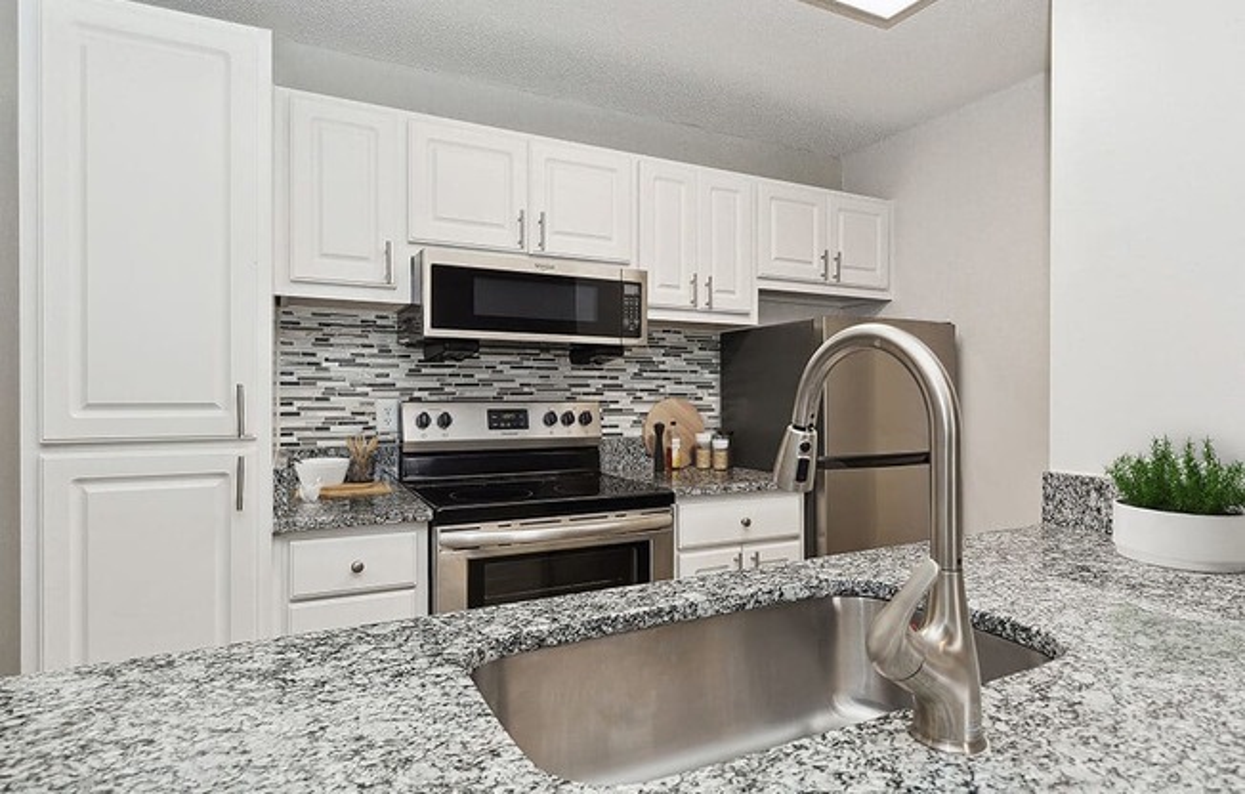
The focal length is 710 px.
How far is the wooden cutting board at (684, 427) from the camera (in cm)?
329.3
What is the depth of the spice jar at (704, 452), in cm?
321.1
